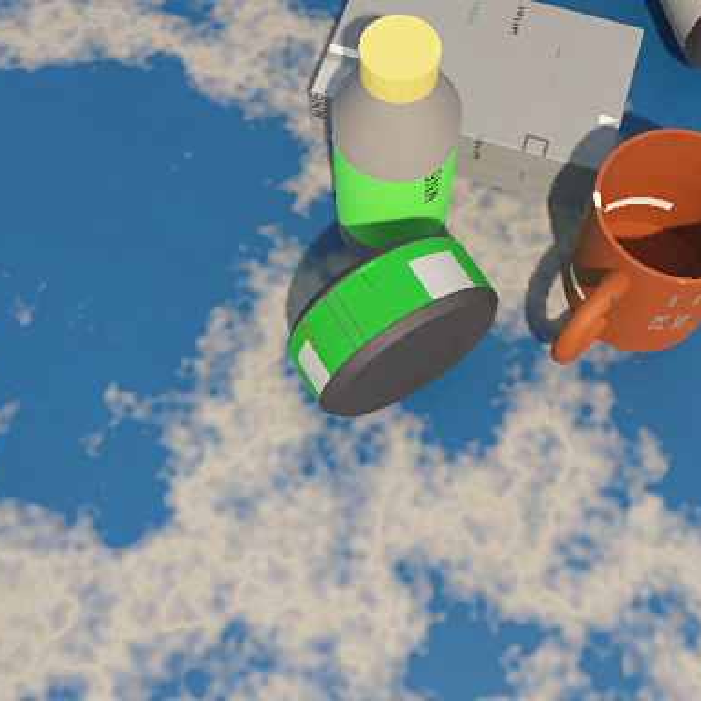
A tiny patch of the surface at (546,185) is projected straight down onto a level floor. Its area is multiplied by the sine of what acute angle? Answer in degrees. 0
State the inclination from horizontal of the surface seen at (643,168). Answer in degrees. 89
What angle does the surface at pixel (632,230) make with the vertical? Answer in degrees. 88
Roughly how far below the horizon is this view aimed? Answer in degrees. 68
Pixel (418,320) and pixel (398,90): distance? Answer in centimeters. 8.4
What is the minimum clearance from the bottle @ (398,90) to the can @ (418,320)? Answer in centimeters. 2.2
